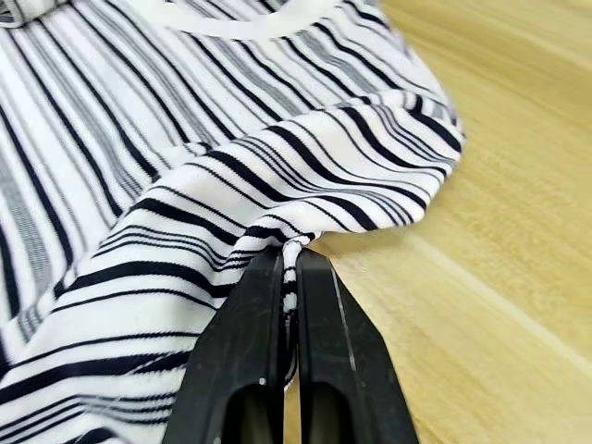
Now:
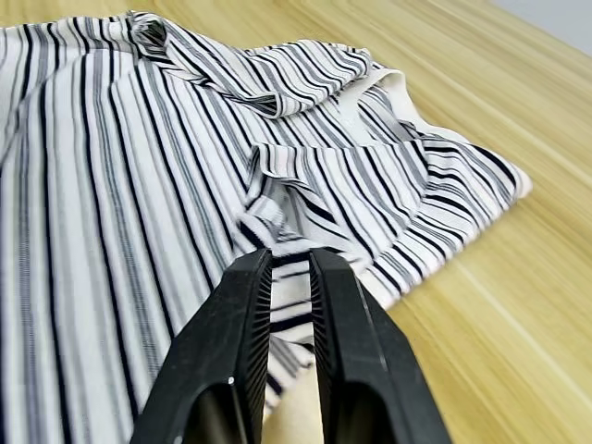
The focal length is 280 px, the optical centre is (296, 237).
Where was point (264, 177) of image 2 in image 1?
moved
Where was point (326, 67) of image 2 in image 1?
out of view
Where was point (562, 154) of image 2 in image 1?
out of view
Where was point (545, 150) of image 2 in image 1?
out of view
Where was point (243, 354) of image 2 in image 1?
on the gripper
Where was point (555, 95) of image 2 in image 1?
out of view
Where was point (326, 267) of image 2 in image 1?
on the gripper
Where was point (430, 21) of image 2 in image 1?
out of view
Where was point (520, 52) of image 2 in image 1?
out of view
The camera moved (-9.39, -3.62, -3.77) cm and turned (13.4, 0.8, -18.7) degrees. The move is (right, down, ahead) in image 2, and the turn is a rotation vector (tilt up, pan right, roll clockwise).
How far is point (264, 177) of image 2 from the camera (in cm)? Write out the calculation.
Same point in image 1: it moved, so can't triangulate
Depth by eye ≈ 16.1 cm
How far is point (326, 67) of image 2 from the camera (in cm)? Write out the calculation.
Same point in image 1: out of view, so can't triangulate
Depth by eye ≈ 24.6 cm
